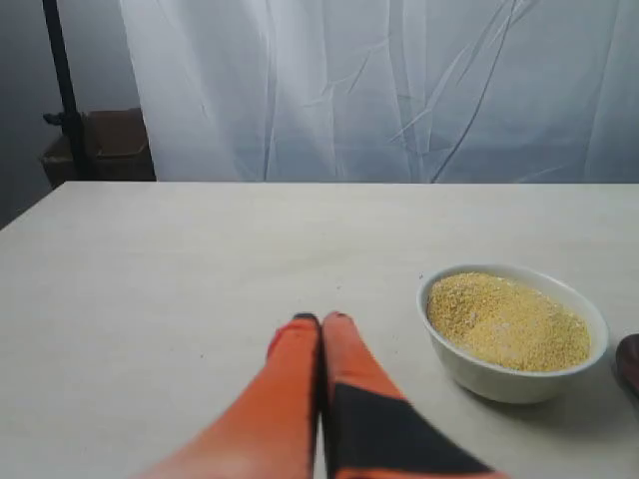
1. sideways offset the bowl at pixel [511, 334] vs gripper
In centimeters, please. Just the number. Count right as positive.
13.2
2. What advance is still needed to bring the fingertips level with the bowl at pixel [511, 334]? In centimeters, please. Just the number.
19.0
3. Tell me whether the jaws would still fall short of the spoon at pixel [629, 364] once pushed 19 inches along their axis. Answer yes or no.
no
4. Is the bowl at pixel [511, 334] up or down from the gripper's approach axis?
down
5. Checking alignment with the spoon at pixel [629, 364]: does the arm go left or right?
right
